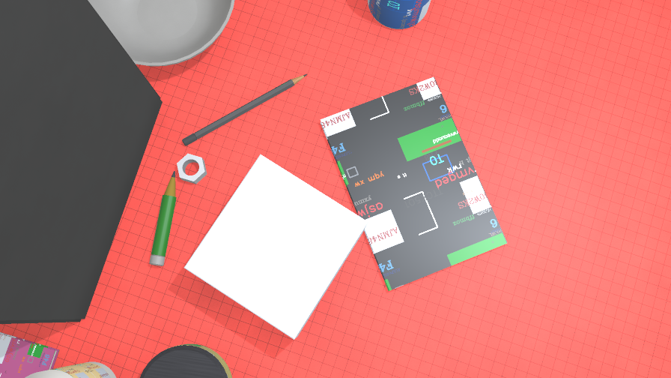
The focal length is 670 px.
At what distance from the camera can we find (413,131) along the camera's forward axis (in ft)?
2.25

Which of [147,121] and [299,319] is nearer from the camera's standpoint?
[299,319]

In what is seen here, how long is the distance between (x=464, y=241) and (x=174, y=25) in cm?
37.5

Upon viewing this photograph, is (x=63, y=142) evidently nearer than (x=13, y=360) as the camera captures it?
Yes

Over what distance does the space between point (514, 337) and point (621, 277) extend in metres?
0.12

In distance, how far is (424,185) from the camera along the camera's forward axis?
675 mm

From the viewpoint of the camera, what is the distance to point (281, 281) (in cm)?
58.8

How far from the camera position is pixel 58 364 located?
0.65 metres

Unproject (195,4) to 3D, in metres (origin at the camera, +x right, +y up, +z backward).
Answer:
(-0.149, 0.197, -0.714)

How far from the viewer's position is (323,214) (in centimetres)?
59.9

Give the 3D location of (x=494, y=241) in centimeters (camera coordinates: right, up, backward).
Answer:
(15.8, -5.2, -66.6)

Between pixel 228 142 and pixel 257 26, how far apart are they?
0.13 m

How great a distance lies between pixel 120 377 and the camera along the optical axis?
646 mm

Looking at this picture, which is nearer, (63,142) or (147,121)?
(63,142)

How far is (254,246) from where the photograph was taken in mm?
593

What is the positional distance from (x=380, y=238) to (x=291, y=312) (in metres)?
0.13

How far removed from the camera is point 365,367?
65.2cm
